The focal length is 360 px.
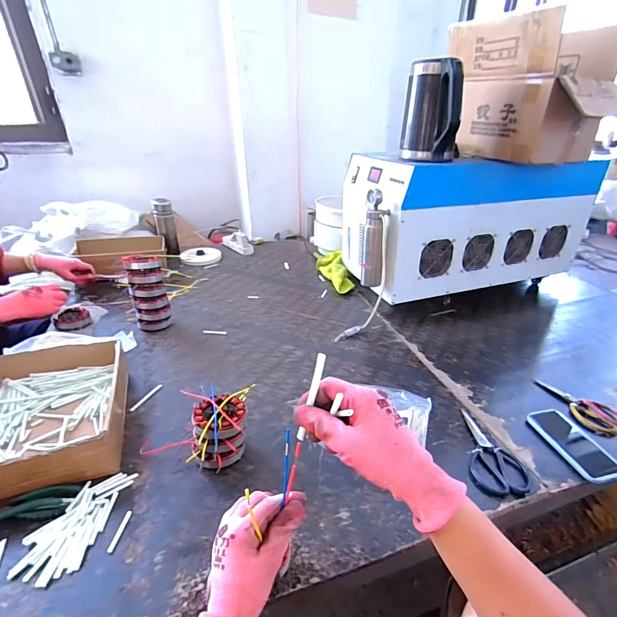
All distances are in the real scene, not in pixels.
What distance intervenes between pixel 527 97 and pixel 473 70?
198 millimetres

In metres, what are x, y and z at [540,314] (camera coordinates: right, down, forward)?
(0.759, 0.026, 1.133)

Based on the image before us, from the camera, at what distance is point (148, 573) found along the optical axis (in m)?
0.47

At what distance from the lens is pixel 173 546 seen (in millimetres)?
493

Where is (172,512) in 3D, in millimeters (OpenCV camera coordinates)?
(-204, 314, 544)

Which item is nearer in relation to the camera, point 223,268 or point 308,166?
point 223,268

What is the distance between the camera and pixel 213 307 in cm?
116.5

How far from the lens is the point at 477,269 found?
1.13m

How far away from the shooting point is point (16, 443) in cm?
67.0

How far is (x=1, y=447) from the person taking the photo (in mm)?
653

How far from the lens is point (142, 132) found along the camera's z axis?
2021 millimetres

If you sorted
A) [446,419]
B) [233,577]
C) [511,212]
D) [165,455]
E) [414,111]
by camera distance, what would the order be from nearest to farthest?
1. [233,577]
2. [165,455]
3. [446,419]
4. [414,111]
5. [511,212]

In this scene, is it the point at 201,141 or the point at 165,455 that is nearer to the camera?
the point at 165,455

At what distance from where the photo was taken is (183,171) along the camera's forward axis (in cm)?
217.5

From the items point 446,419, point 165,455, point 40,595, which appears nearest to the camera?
point 40,595

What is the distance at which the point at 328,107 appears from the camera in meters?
1.64

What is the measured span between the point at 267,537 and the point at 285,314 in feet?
2.67

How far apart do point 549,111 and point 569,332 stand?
0.68 meters

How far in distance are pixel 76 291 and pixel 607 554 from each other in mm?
1852

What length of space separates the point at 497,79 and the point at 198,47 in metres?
1.58

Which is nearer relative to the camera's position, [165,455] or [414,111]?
[165,455]

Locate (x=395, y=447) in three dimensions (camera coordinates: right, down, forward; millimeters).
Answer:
(70, 112, 275)

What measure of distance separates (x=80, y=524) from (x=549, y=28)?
1.30 metres
